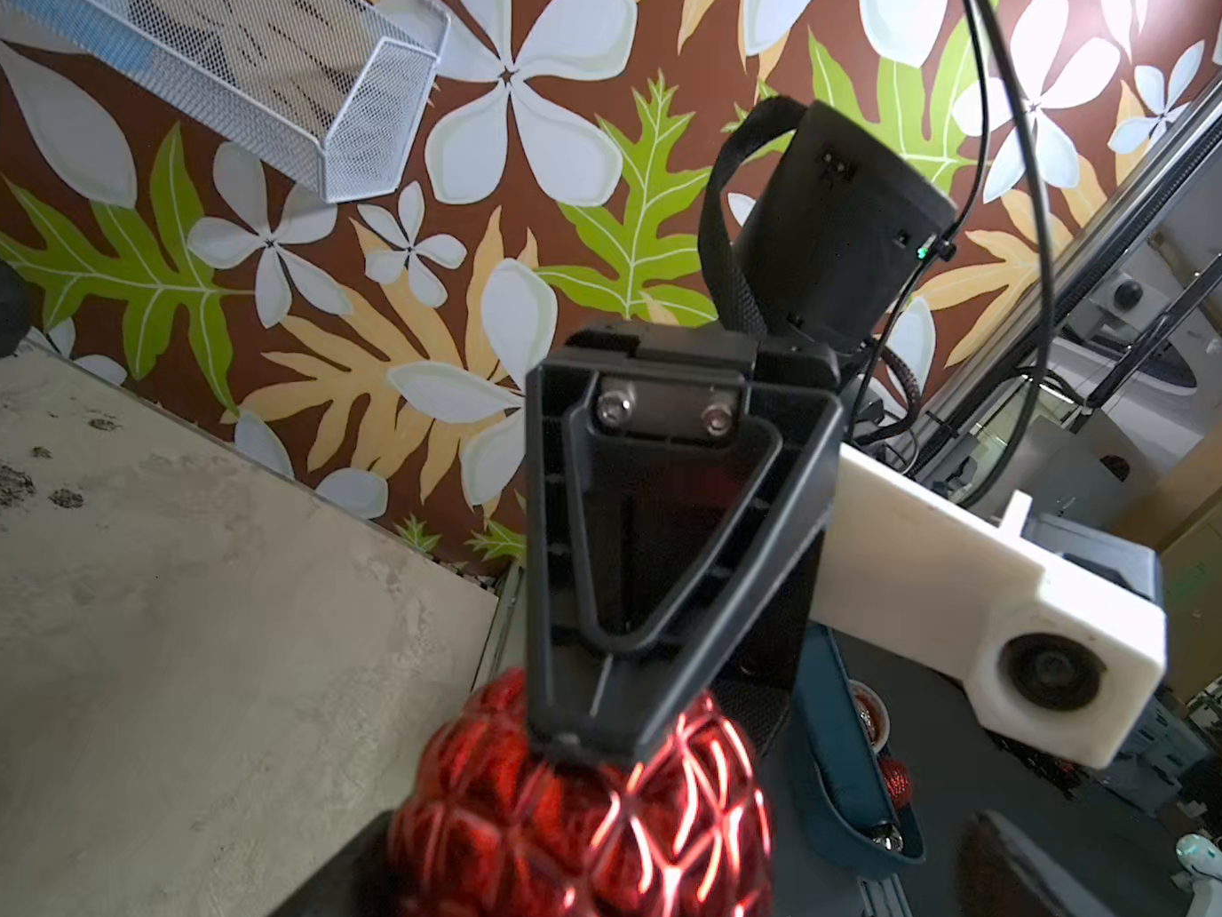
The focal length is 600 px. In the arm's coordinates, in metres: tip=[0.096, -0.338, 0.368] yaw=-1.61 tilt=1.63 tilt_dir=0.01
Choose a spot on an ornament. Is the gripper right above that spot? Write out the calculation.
Ornament: at (578, 869)
Spot straight below the gripper: below the image
Offset right in the image ≈ -0.024 m
Offset up in the image ≈ -0.022 m, after correcting for the viewing angle (in raw pixels, the point is above the landing spot)
Image right, in the arm's axes = (cos(yaw), sin(yaw)) = (cos(-1.61), sin(-1.61)) = (-0.039, -0.999)
Image up, in the arm's axes = (-sin(yaw), cos(yaw)) = (0.999, -0.039)
Move = offset right · image right + offset up · image up = -0.024 · (-0.039, -0.999) + (-0.022) · (0.999, -0.039) = (-0.021, 0.025) m
Target = tip + move = (0.096, -0.338) + (-0.021, 0.025) = (0.075, -0.313) m
Distance to move = √((-0.021)² + 0.025²) = 0.033 m
Lined up (within 0.02 m)? 0.033 ≥ 0.02, so no
